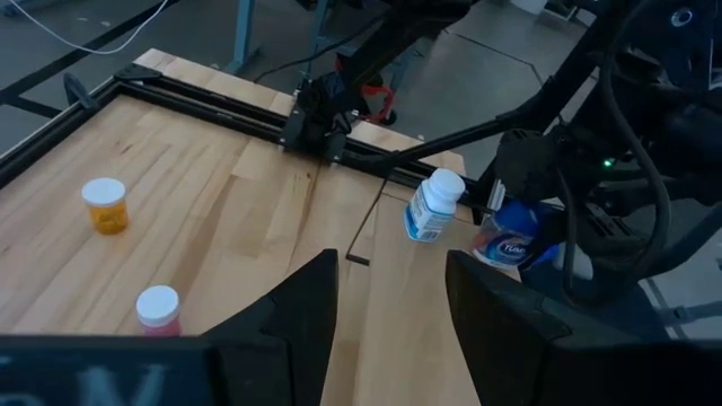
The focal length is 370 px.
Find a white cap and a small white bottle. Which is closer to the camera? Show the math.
White cap: pixel (159, 302), depth: about 37.3 cm
Small white bottle: pixel (430, 210), depth: about 41.6 cm
Compare the depths: 37.3 < 41.6
Closer to the camera: white cap
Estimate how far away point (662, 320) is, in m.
1.211
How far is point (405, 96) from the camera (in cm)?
293.0
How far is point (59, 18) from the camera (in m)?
2.395
